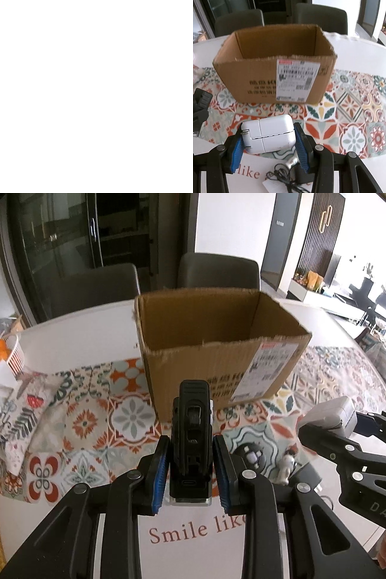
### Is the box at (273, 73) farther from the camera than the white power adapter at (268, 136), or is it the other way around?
The box lies farther out.

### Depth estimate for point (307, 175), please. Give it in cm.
Its depth is about 18.7 centimeters.

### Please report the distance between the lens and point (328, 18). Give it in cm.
It's 60.9 centimeters away.

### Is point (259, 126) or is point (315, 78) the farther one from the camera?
Point (315, 78) is the more distant one.

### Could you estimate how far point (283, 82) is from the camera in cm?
Estimated at 22.7 centimeters.

